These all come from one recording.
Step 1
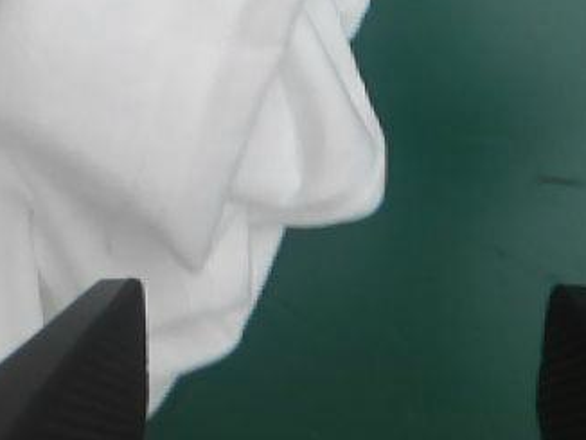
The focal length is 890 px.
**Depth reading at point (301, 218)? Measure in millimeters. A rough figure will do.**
The depth is 224 mm.

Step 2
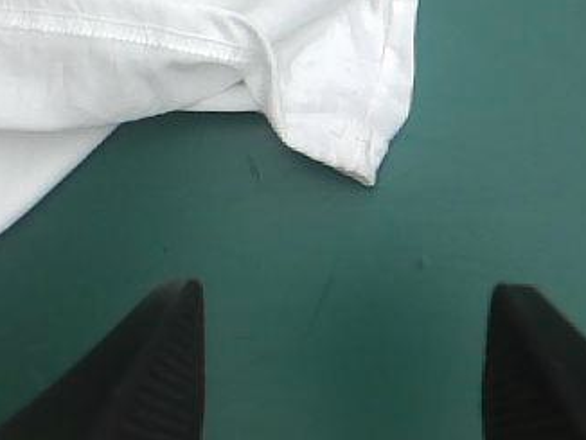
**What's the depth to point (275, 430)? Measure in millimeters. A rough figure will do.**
I'd say 346 mm.

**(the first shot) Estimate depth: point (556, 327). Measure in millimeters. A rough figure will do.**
It's about 114 mm away.

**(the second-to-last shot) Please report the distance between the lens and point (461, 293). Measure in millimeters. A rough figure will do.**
I'd estimate 232 mm.

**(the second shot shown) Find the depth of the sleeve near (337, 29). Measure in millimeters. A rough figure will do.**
Roughly 351 mm from the viewpoint.

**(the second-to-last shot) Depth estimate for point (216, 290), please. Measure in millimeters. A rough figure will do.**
About 219 mm.

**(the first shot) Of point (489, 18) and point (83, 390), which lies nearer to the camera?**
Looks like point (83, 390).

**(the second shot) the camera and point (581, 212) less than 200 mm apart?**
no

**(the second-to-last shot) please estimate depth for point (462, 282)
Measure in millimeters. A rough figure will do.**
Around 231 mm.

